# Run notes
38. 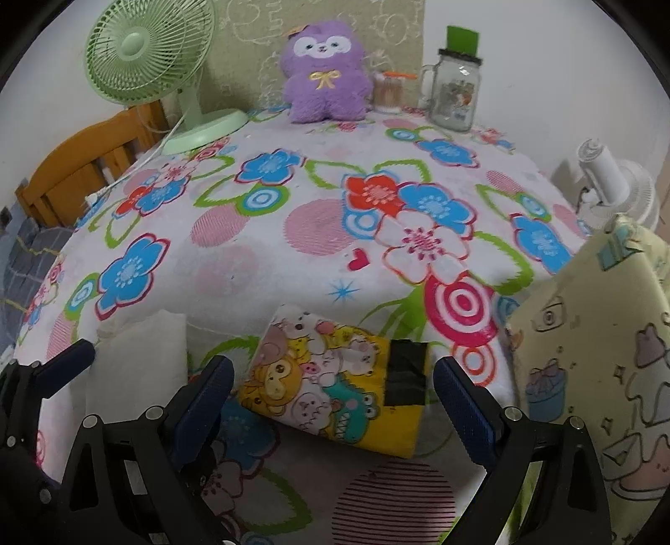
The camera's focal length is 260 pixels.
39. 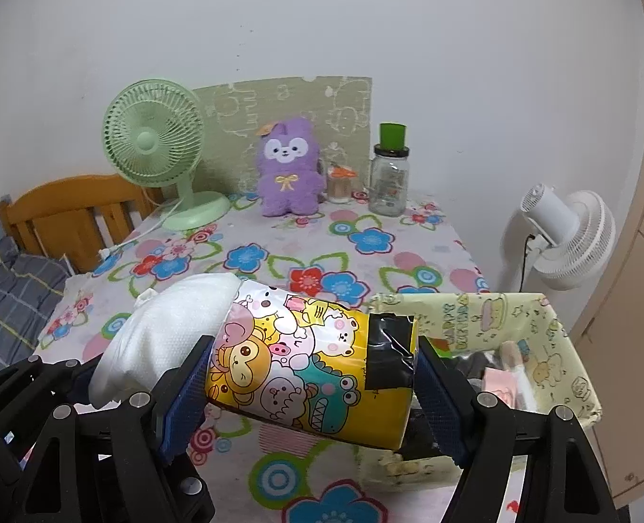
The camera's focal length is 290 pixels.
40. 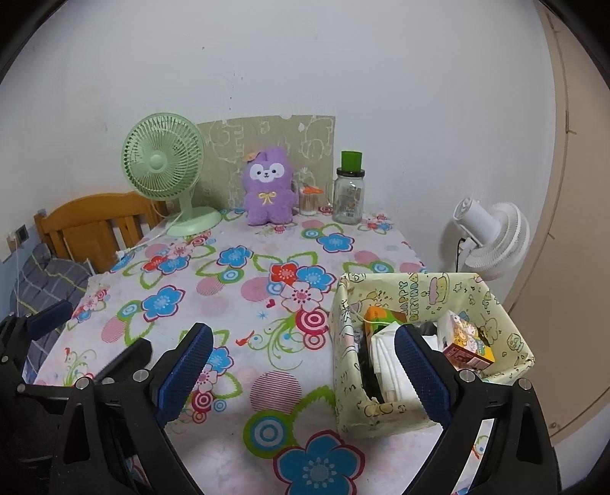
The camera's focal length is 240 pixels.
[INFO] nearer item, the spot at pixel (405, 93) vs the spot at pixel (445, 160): the spot at pixel (405, 93)
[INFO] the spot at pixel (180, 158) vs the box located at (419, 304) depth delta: 16.5cm
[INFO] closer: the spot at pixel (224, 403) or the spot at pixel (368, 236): the spot at pixel (224, 403)
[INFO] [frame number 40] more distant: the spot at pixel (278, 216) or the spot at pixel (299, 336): the spot at pixel (278, 216)
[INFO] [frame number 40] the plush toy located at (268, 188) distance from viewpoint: 57.4cm
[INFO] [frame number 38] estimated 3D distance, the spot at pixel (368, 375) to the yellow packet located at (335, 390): 1.5cm
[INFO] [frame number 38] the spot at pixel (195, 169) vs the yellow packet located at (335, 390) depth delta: 17.7cm
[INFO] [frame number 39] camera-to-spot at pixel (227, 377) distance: 9.4cm
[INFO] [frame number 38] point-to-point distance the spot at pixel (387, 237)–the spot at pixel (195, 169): 26.3cm
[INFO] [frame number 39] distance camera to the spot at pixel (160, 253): 50.6cm
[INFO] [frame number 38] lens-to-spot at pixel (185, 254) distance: 18.0cm
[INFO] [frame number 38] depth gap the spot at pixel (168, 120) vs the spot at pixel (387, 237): 23.9cm
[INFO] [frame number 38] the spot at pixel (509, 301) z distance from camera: 14.4cm
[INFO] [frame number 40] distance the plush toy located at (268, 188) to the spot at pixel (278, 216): 7.8cm
